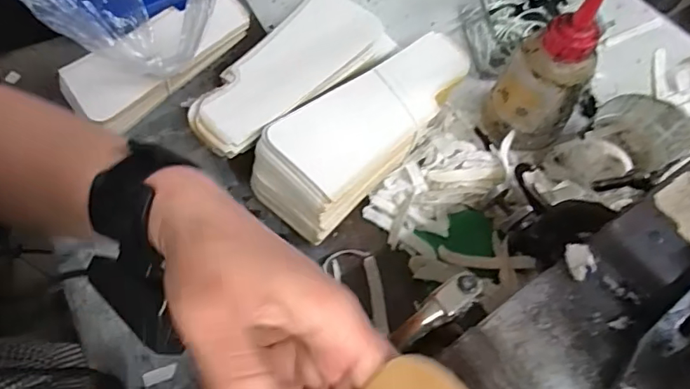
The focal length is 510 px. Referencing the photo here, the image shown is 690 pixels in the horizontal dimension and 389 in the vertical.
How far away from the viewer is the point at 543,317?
9.87 inches

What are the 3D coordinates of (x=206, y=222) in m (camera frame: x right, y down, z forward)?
(-0.057, 0.012, 0.203)

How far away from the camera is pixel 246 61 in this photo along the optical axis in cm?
41.7

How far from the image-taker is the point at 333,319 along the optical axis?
0.187 meters

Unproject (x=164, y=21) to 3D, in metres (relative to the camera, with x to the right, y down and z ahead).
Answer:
(-0.169, -0.161, 0.454)

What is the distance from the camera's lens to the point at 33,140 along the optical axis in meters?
0.227

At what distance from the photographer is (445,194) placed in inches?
16.92

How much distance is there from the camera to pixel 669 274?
0.269m

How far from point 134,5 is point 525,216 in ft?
1.130

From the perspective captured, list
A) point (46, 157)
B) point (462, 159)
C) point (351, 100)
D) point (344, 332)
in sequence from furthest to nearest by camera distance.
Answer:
point (462, 159) > point (351, 100) > point (46, 157) > point (344, 332)

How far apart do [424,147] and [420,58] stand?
0.075 m

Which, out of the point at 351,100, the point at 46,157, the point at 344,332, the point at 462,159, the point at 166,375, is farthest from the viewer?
the point at 462,159

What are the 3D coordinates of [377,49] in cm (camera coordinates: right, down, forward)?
(2.7, -12.6, 44.5)

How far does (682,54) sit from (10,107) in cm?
57.0

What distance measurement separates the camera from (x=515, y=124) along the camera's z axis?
0.429 meters

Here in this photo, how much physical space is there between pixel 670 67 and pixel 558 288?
0.359m

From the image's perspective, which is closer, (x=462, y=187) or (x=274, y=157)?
(x=274, y=157)

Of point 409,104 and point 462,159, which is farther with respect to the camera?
point 462,159

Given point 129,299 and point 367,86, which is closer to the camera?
point 129,299

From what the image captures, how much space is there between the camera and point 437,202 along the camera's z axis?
0.426 meters

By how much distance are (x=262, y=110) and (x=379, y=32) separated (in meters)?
0.124

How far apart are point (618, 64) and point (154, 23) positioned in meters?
0.439

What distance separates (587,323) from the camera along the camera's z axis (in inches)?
9.97
